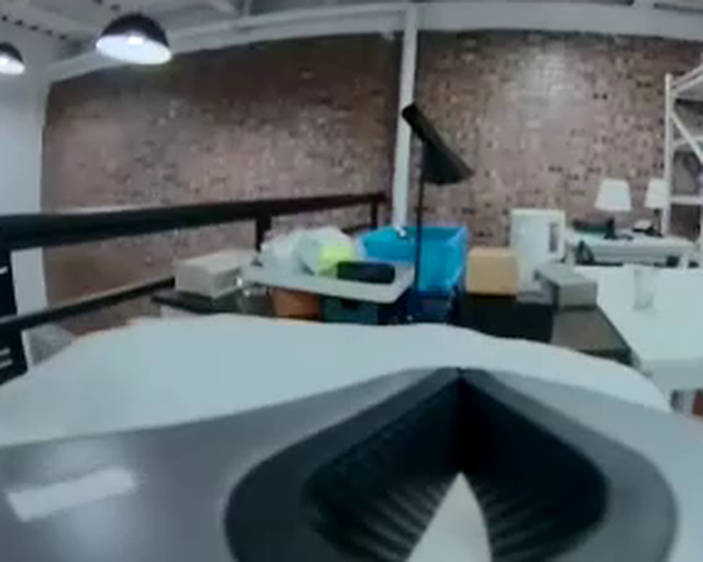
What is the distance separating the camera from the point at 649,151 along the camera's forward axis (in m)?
2.08

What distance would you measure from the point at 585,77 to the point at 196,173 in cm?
382.0

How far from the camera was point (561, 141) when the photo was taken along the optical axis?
7.722 feet

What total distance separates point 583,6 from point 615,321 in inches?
110.09

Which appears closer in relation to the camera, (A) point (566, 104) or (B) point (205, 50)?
(A) point (566, 104)

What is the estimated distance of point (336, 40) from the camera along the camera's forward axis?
9.578 ft

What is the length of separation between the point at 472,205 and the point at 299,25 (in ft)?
7.58

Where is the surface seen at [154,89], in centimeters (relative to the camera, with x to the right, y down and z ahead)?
(-240.3, -203.9, 392.8)

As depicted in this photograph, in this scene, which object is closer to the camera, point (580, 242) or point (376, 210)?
point (580, 242)

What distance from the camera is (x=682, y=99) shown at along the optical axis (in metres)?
1.84

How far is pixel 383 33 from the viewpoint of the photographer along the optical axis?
8.902 ft

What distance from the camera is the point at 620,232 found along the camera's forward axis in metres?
1.93

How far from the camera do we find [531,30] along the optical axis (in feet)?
7.32

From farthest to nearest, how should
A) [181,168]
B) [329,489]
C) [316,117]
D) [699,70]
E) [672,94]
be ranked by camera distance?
[181,168], [316,117], [672,94], [699,70], [329,489]

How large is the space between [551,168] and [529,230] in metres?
1.68

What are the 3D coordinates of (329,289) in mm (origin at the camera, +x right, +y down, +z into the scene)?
(-48, 19, 836)

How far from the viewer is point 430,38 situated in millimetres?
2582
